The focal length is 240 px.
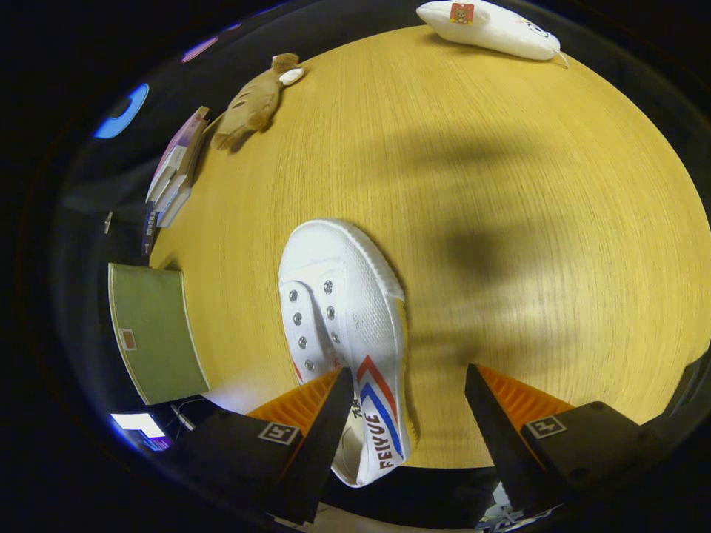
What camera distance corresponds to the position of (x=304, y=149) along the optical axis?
0.25m

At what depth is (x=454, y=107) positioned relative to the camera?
0.555 feet

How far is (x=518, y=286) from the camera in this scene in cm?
13.5

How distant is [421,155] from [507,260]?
121 millimetres

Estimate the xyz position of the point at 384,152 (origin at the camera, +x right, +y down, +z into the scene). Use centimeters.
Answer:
(2.1, -12.0, 19.9)

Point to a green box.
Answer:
[153, 333]

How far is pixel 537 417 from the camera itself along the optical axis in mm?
58

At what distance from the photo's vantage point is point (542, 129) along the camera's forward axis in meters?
0.13

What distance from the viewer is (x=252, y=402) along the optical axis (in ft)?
0.95

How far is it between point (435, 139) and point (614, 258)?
18.2 centimetres

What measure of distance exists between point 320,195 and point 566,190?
0.712 ft

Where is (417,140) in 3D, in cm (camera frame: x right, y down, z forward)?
(4.8, -12.9, 18.3)

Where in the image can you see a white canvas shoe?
(344,310)

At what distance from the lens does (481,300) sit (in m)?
0.15

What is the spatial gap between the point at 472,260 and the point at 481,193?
5.9 cm

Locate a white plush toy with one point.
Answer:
(491, 28)

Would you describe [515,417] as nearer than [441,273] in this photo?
Yes

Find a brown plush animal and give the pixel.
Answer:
(253, 101)

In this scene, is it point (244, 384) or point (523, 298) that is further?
point (244, 384)

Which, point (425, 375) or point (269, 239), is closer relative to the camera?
point (425, 375)

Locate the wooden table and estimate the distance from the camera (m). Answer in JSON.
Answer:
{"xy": [521, 186], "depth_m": 0.138}

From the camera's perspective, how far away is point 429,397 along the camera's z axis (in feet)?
0.54
